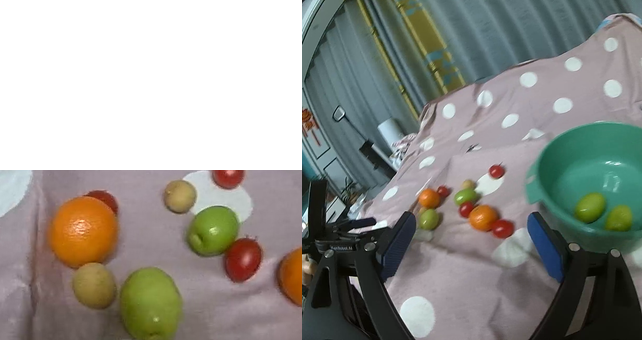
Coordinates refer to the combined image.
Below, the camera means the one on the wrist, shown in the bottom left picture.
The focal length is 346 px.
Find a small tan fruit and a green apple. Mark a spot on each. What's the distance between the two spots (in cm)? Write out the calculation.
Small tan fruit: pixel (94, 285), depth: about 20.6 cm
Green apple: pixel (212, 230), depth: about 23.3 cm
Gap in the image plane: about 8.8 cm
Depth gap = 23.3 - 20.6 = 2.7 cm
Straight-line distance = sqrt(gap in the image plane^2 + depth gap^2) = sqrt(8.8^2 + 2.7^2) = 9.2 cm
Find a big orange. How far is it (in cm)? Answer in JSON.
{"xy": [83, 231], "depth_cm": 20.9}
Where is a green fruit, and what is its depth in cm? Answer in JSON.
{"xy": [151, 304], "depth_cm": 18.6}
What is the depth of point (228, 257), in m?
0.231
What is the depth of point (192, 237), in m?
0.242
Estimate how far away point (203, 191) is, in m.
0.302
